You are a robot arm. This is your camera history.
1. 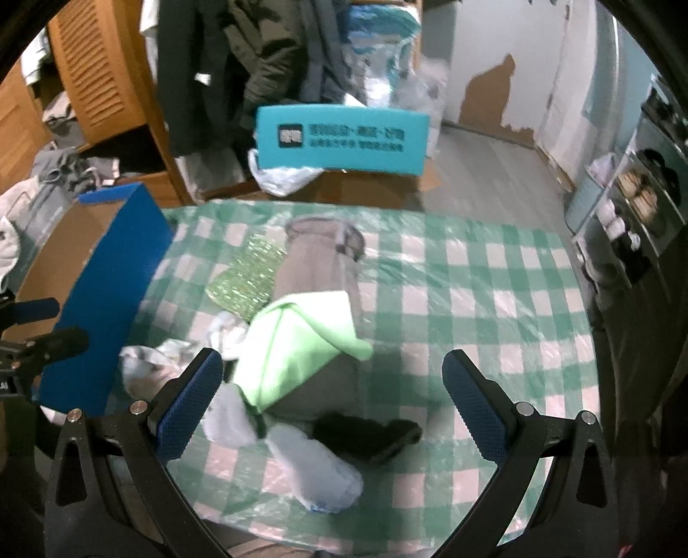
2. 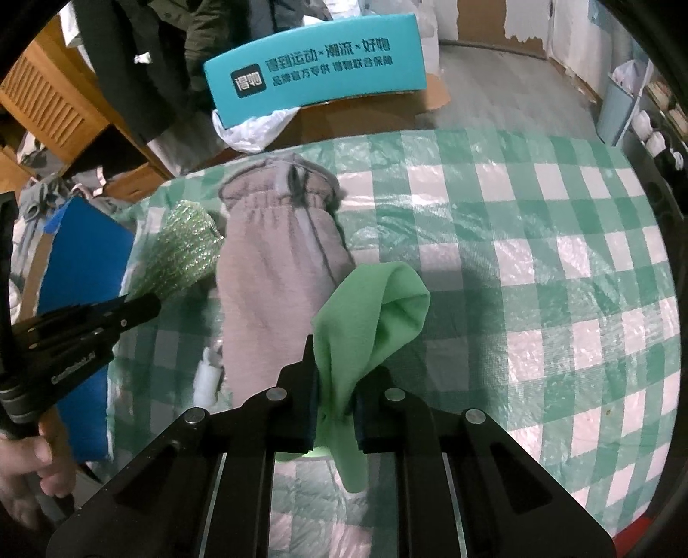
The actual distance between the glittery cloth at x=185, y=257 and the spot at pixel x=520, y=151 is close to 29.7 centimeters.
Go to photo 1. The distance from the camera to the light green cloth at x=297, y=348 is 23.9 centimeters.
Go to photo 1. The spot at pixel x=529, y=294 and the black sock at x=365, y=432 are 26.8 centimeters apart.
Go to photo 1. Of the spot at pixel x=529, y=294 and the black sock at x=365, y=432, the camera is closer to the black sock at x=365, y=432.
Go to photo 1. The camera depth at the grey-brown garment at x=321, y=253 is 27.2 centimeters.
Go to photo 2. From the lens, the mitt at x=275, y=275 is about 15.8 centimeters away.
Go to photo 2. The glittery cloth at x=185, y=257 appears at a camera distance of 18.0 centimeters.
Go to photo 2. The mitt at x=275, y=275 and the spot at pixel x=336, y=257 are 4.1 centimeters apart.
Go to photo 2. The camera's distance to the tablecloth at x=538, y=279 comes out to 15.5 centimeters.
